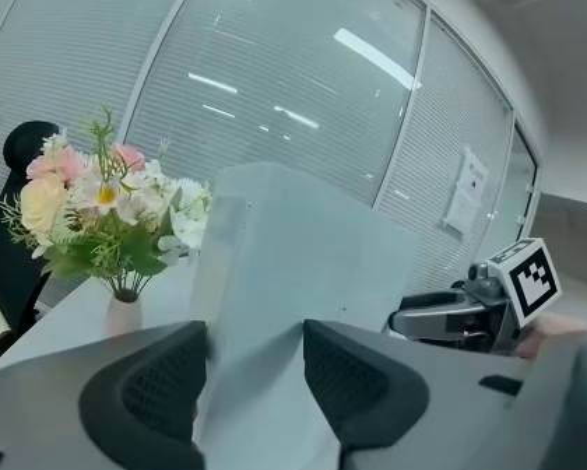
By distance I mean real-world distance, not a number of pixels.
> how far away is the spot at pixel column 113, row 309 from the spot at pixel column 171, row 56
About 885 mm, straight-line.
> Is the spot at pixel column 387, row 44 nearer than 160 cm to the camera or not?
Yes.
